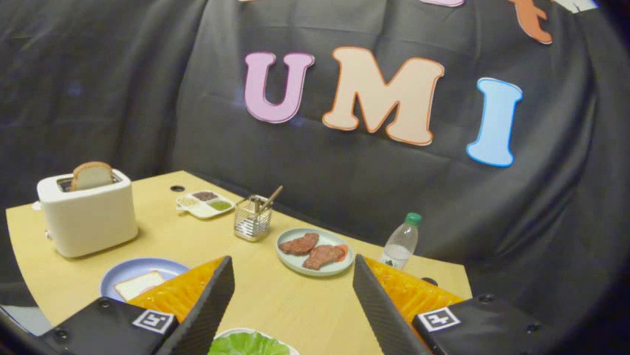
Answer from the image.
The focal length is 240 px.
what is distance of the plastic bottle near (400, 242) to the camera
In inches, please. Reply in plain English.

The plastic bottle near (400, 242) is at a depth of 18.1 inches.

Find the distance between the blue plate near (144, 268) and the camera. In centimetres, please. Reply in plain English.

Along the camera's viewing axis, the blue plate near (144, 268) is 37.7 centimetres out.

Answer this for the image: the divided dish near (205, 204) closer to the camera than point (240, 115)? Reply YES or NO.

YES.

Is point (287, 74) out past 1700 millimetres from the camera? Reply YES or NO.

NO.

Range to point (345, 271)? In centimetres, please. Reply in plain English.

The distance between the lens and point (345, 271) is 57.0 centimetres.

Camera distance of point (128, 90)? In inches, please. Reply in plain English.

The camera is separated from point (128, 90) by 30.1 inches.

